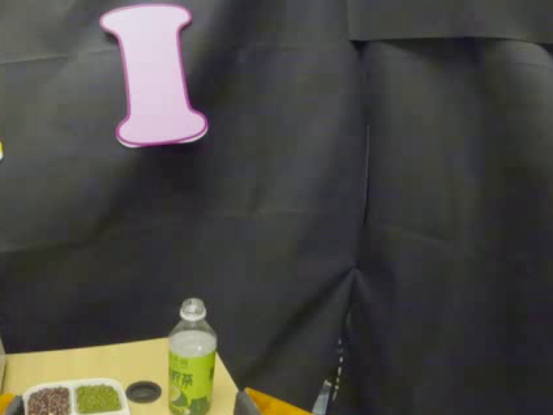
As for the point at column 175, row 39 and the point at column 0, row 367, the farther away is the point at column 175, row 39.
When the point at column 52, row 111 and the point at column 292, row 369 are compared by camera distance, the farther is the point at column 292, row 369.
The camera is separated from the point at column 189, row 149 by seventy-nine centimetres.
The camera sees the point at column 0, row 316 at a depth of sixty-seven centimetres.
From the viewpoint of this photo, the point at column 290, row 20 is eighty-one centimetres away.
